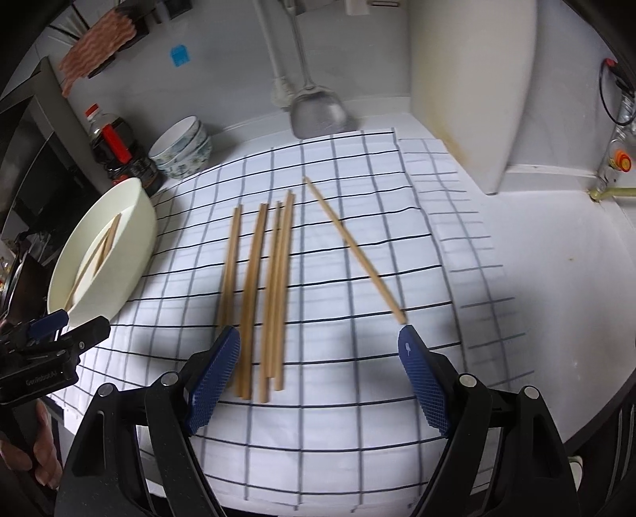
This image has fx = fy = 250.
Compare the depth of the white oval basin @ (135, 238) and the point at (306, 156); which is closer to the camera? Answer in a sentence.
In this photo, of the white oval basin @ (135, 238) and the point at (306, 156), the one closer to the camera is the white oval basin @ (135, 238).

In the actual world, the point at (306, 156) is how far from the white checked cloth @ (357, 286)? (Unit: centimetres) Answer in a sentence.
The straight-line distance between the point at (306, 156) and the white checked cloth @ (357, 286) is 22.3cm.

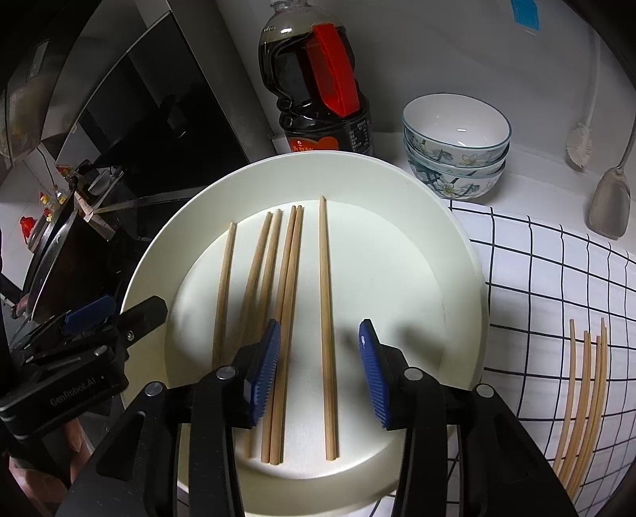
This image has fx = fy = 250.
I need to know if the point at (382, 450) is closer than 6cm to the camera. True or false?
false

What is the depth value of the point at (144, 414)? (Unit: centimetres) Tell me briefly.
The point at (144, 414) is at a depth of 5.1cm.

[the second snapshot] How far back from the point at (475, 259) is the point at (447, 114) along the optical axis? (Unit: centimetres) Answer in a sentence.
The difference in camera distance, the point at (447, 114) minus the point at (475, 259), is 8.0cm.

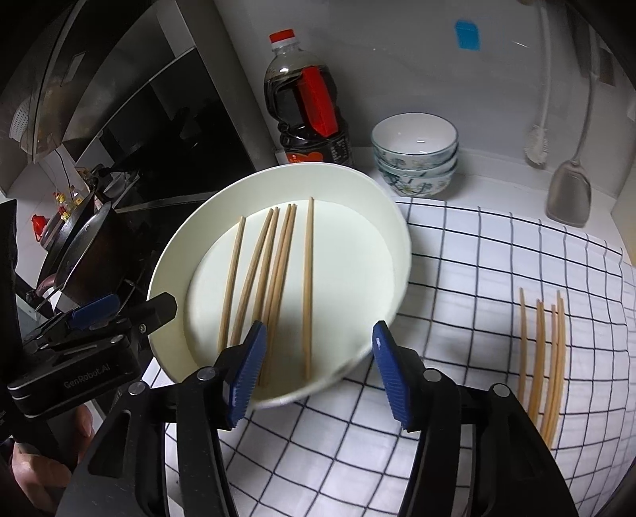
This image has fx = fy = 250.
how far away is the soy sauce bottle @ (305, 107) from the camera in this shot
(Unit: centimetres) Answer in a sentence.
In camera coordinates, the soy sauce bottle @ (305, 107) has a depth of 26.3cm.

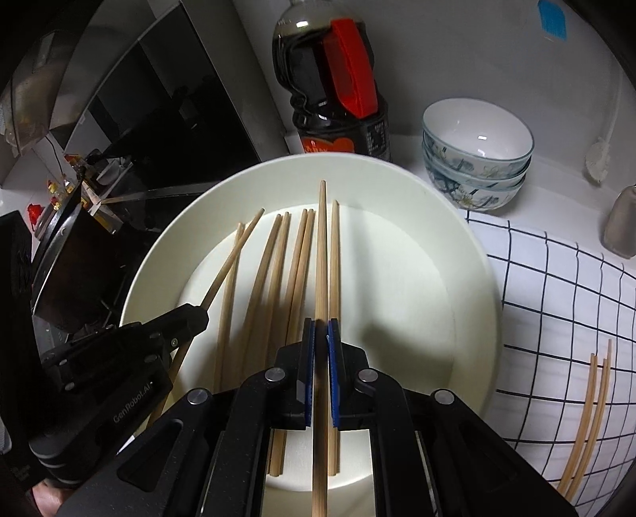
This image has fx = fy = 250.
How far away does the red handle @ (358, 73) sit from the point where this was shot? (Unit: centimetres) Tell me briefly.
The red handle @ (358, 73) lies at roughly 15.0cm from the camera.

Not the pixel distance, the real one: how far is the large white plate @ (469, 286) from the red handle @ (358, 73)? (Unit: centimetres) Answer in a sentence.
The vector from the large white plate @ (469, 286) to the red handle @ (358, 73) has a length of 18.3cm.

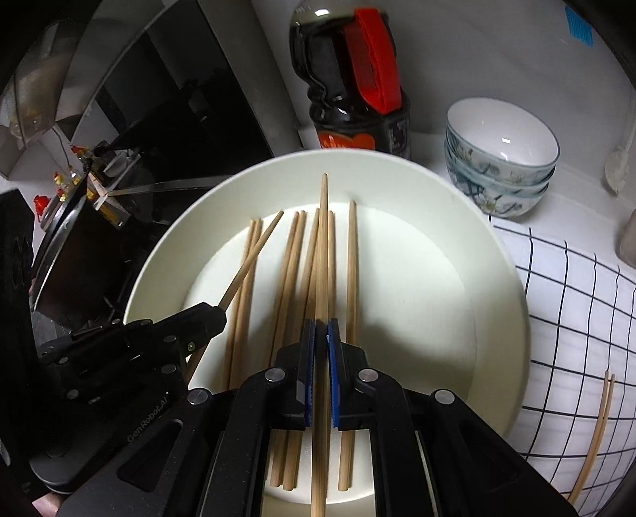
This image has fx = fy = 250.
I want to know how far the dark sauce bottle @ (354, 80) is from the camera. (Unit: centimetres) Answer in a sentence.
The estimated depth of the dark sauce bottle @ (354, 80) from the camera is 16.0cm.

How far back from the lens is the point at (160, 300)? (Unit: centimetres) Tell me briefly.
The point at (160, 300) lies at roughly 20.2cm from the camera.

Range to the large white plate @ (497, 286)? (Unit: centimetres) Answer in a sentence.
The camera sees the large white plate @ (497, 286) at a depth of 11.8cm.

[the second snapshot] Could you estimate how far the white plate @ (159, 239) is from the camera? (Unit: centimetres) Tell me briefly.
The camera depth at the white plate @ (159, 239) is 21.5cm.

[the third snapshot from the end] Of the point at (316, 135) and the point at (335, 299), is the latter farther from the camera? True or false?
false

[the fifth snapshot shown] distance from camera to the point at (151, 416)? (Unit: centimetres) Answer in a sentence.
The estimated depth of the point at (151, 416) from the camera is 6.0cm.

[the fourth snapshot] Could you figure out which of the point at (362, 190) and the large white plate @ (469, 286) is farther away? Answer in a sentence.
Checking the point at (362, 190) against the large white plate @ (469, 286), the farther from the camera turns out to be the point at (362, 190).

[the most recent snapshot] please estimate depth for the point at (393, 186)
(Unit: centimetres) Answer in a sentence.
The camera sees the point at (393, 186) at a depth of 18.6cm.

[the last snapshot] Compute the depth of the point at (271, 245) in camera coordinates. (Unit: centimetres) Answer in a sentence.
The distance from the camera to the point at (271, 245) is 23.3cm.

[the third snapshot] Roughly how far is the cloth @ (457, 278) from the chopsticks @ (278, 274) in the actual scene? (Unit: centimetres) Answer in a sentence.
The distance of the cloth @ (457, 278) from the chopsticks @ (278, 274) is about 20.4cm.

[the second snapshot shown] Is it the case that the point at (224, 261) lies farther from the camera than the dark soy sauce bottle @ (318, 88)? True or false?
true

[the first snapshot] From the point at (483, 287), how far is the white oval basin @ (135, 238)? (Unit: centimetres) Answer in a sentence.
The vector from the point at (483, 287) to the white oval basin @ (135, 238) has a length of 42.7cm.

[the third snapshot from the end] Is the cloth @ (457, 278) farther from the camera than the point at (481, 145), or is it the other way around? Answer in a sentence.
Looking at the cloth @ (457, 278) and the point at (481, 145), the one further back is the point at (481, 145).

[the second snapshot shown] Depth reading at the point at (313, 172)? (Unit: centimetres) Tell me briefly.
The camera is separated from the point at (313, 172) by 22.9cm.

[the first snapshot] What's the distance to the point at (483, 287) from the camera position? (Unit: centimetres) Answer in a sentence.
The estimated depth of the point at (483, 287) from the camera is 20.5cm.

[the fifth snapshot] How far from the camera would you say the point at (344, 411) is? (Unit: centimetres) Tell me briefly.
The camera is separated from the point at (344, 411) by 6.6cm.

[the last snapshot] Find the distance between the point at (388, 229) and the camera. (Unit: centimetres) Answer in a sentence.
From where the picture was taken, the point at (388, 229) is about 20.6cm away.

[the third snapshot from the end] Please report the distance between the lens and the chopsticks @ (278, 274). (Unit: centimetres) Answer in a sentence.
Judging by eye, the chopsticks @ (278, 274) are 27.3cm from the camera.

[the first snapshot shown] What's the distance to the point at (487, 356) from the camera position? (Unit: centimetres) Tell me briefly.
The depth of the point at (487, 356) is 17.2cm.

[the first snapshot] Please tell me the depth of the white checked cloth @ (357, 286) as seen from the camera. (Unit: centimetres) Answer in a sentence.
Judging by eye, the white checked cloth @ (357, 286) is 23.4cm from the camera.

